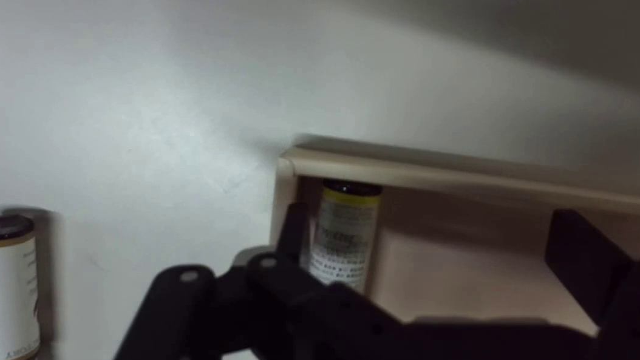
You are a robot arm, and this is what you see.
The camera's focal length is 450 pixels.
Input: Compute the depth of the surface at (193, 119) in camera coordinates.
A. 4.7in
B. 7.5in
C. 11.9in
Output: B.
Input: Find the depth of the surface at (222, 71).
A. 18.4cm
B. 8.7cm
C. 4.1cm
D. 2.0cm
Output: A.
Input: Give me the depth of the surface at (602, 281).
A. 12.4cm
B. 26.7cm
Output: A.
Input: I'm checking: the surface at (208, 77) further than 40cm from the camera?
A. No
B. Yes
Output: A.
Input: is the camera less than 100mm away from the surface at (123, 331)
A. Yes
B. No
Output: B.
